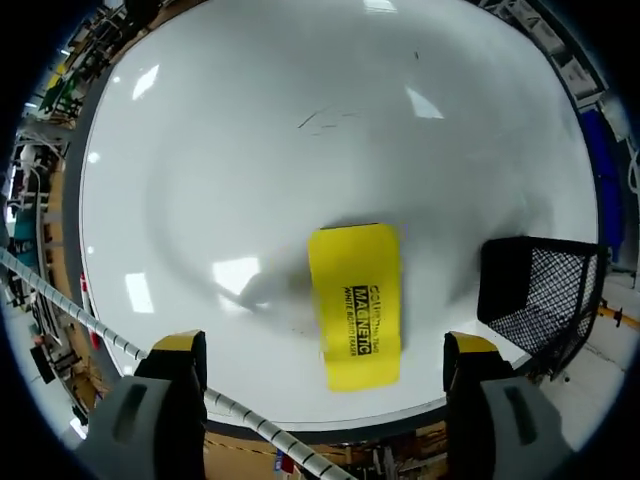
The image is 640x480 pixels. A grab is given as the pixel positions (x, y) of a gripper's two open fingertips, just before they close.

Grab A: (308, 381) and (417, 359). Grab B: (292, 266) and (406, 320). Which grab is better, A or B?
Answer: B

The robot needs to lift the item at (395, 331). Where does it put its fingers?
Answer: [[302, 315], [406, 302]]

